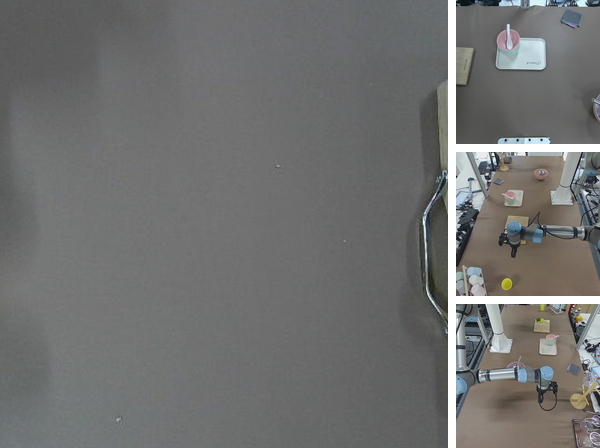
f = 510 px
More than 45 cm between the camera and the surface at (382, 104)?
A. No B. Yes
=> A
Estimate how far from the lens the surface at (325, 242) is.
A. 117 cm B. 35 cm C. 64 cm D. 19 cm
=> B
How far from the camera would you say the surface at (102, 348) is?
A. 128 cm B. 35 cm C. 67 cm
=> B
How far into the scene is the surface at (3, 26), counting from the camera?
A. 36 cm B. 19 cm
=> A
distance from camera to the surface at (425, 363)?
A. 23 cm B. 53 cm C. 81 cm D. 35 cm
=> D
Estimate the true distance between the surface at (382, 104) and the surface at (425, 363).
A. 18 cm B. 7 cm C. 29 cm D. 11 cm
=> A
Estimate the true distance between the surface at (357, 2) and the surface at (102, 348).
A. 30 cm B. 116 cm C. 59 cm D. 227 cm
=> A
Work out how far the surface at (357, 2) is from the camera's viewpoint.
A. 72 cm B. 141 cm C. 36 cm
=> C
